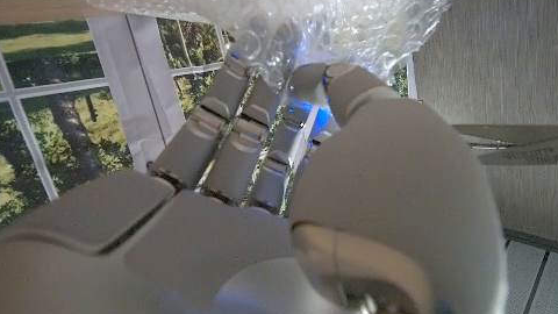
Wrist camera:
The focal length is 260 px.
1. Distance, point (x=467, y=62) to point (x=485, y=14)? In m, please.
Estimated: 0.26 m.
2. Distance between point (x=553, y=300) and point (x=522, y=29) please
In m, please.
The distance is about 1.40 m.
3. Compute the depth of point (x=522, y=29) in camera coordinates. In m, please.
1.29 m from the camera.
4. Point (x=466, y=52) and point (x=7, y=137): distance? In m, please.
It's about 2.04 m.
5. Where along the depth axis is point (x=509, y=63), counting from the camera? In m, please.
Roughly 1.39 m from the viewpoint.
